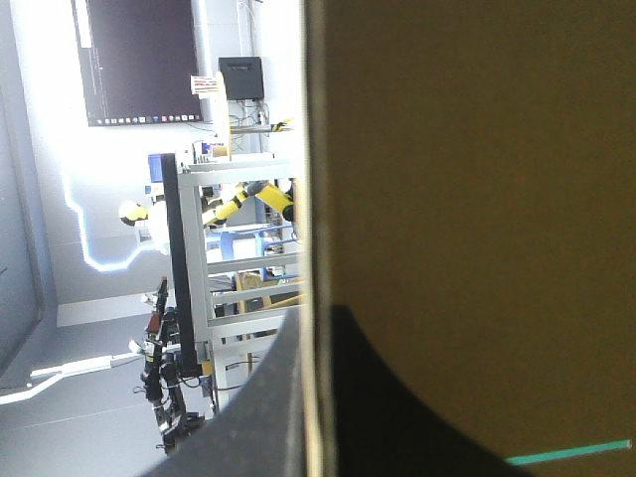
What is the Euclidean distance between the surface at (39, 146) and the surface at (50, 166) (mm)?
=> 224
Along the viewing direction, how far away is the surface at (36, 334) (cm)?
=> 514.7
